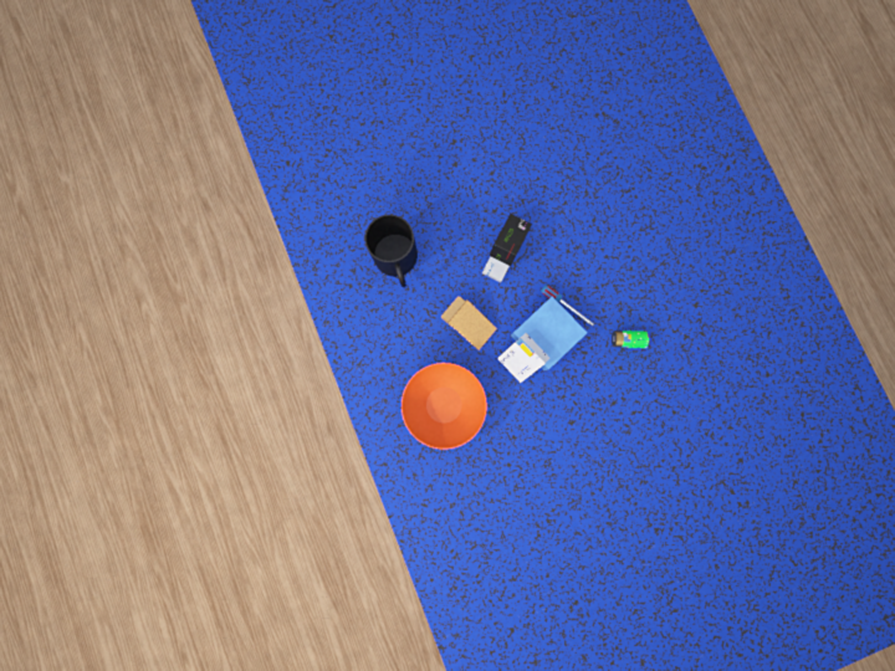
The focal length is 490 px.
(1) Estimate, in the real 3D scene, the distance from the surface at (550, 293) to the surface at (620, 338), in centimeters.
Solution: 16 cm
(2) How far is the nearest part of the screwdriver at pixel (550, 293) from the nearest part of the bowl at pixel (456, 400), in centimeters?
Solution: 22 cm
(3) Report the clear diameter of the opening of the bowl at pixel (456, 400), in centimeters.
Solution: 15 cm
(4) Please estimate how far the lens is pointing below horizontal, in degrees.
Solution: 83°
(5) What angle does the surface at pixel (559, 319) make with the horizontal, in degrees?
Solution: 0°
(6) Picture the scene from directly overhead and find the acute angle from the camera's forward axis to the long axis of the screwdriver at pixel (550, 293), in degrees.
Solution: 53°
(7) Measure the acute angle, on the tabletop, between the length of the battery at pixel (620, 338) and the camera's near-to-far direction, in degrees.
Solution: 89°
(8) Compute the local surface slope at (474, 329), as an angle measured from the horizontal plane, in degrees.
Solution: 26°
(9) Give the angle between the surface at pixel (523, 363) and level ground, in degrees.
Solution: 52°
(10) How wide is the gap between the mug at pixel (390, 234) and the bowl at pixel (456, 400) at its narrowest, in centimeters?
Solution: 16 cm
